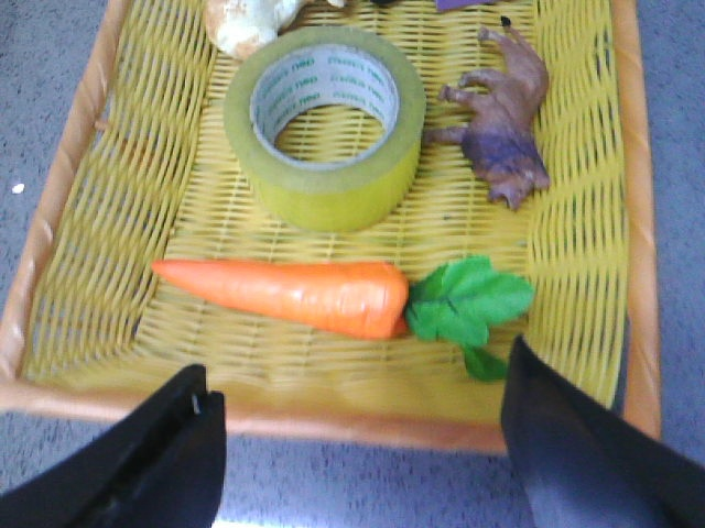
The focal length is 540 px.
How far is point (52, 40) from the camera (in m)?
0.40
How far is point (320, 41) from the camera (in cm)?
31.7
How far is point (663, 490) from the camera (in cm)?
6.6
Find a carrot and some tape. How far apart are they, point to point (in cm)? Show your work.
Carrot: at (356, 299), depth ≈ 26.2 cm
Tape: at (314, 66), depth ≈ 32.3 cm
Gap across the image ≈ 13.5 cm
Depth gap = 32.3 − 26.2 = 6.1 cm
Total distance = √(gap across the image² + depth gap²) = √(13.5² + 6.1²) = 14.8 cm
